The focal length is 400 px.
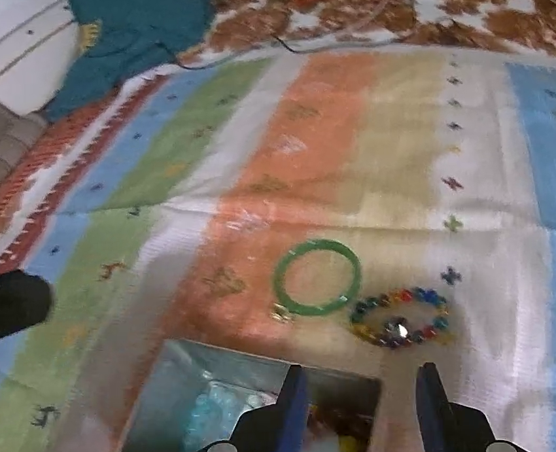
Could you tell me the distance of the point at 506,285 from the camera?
0.881ft

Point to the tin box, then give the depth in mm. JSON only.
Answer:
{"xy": [160, 411], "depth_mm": 229}

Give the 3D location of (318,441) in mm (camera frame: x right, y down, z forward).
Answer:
(21, 137, 231)

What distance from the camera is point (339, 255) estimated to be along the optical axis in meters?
0.338

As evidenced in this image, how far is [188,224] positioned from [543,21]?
0.748 meters

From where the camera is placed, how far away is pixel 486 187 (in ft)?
1.143

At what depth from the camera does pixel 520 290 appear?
262 mm

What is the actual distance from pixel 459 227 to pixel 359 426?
18.9cm

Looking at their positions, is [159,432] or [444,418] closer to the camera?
[444,418]

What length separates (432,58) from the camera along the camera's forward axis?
0.570 m

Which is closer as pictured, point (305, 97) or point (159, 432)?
point (159, 432)

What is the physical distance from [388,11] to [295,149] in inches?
19.03

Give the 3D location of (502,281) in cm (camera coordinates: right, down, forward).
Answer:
(17.0, 4.0, 27.2)

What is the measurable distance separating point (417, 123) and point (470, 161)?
9.4 cm

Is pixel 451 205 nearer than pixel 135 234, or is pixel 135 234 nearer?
pixel 451 205

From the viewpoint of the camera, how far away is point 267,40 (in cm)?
76.1

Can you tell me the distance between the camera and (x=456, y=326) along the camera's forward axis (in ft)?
0.854

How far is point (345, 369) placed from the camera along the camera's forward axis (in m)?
0.267
